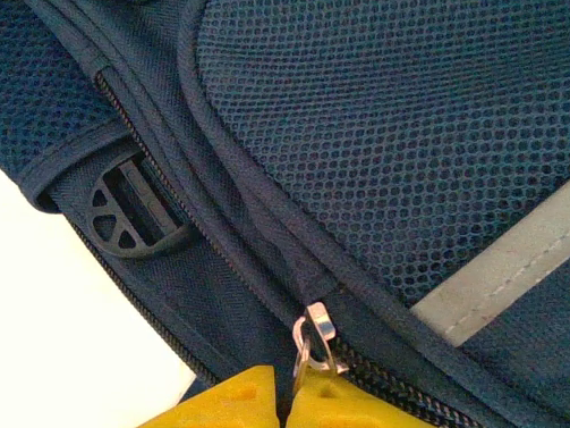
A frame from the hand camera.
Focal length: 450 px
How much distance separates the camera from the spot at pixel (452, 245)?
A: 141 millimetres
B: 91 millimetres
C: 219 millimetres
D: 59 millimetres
B
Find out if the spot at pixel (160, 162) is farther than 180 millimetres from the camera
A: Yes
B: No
B
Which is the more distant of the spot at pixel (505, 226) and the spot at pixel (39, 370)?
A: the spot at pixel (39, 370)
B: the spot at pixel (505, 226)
A
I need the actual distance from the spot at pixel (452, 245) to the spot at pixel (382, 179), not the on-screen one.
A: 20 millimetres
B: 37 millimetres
A
